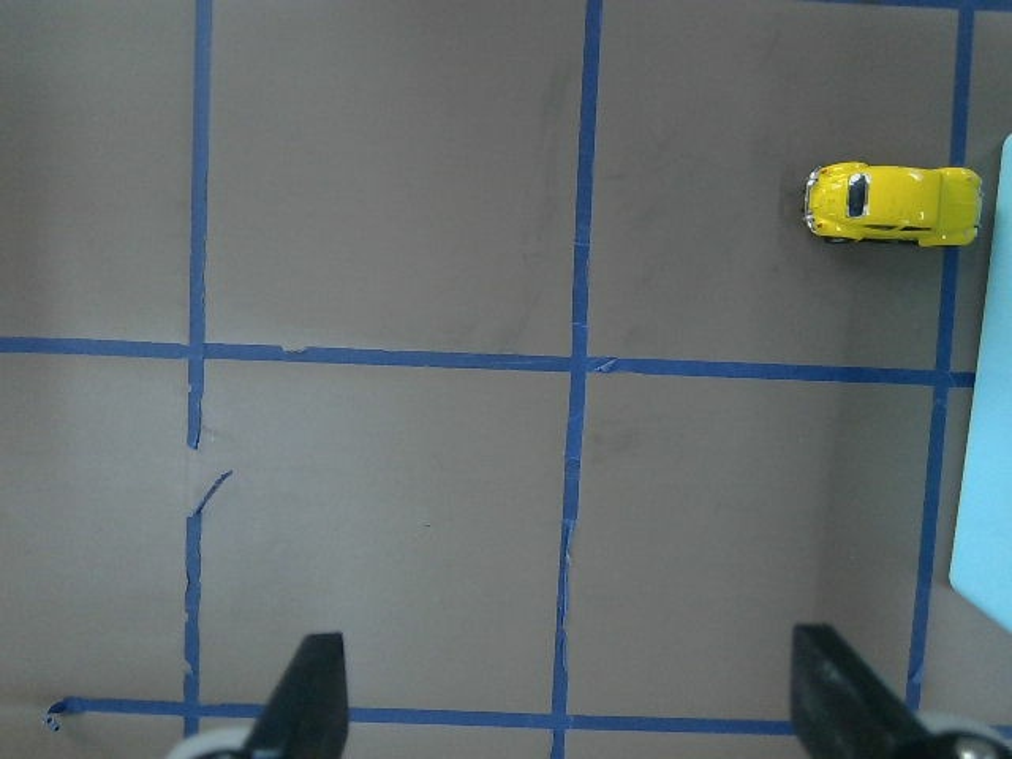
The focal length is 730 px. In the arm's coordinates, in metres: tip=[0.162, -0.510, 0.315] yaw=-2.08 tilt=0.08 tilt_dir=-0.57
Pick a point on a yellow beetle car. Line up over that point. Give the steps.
Yellow beetle car: at (856, 201)
Where the gripper would land: (528, 463)
Offset right in the picture ≈ 0.196 m
Offset up in the picture ≈ 0.156 m
Picture right, in the arm's axes = (cos(yaw), sin(yaw)) = (cos(-2.08), sin(-2.08)) = (-0.487, -0.873)
Picture up, in the arm's axes = (-sin(yaw), cos(yaw)) = (0.873, -0.487)
Move = offset right × picture right + offset up × picture up = 0.196 × (-0.487, -0.873) + 0.156 × (0.873, -0.487) = (0.041, -0.247) m
New position = tip + move = (0.162, -0.510) + (0.041, -0.247) = (0.203, -0.757) m
Distance to move = √(0.041² + (-0.247)²) = 0.250 m
Lined up to begin with (within 0.02 m)? 0.250 ≥ 0.02, so no
